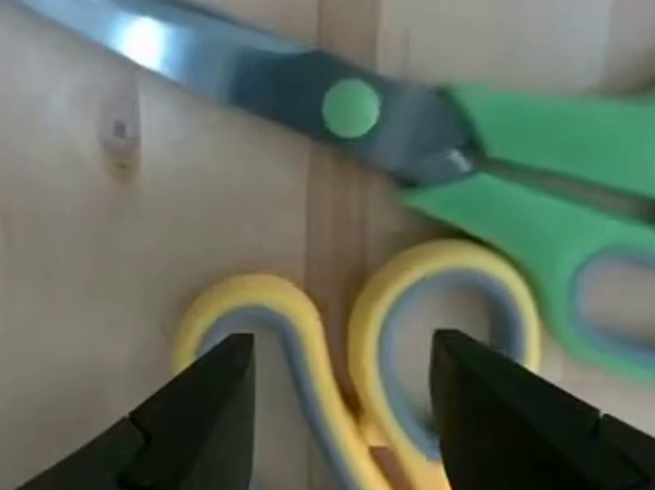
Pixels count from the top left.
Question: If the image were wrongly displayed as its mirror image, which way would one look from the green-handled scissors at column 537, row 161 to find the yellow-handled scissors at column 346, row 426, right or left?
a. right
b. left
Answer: a. right

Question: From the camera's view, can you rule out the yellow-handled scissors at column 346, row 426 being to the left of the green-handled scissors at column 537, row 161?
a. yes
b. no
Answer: b. no

